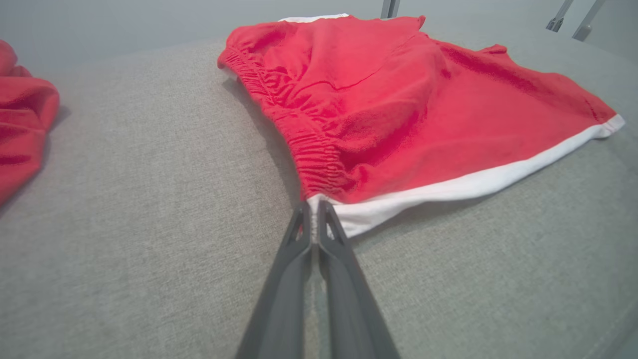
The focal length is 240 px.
farther from viewpoint the shorts seen at [398, 114] vs the spot at pixel [535, 68] - the spot at pixel [535, 68]
Euclidean the spot at pixel [50, 271]–the shorts seen at [398, 114] - 0.205 m
depth reading for the spot at pixel [480, 93] - 0.220 m
the spot at pixel [50, 271] camera range - 0.110 m
more distant of the spot at pixel [587, 294] / the spot at pixel [150, 94] - the spot at pixel [150, 94]
